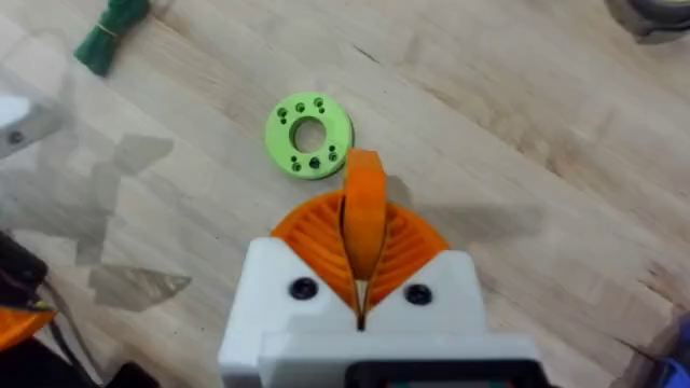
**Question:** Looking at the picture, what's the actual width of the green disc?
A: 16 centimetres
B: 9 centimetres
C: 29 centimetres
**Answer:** B: 9 centimetres

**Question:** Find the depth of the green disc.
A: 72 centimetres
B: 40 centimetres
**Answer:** B: 40 centimetres

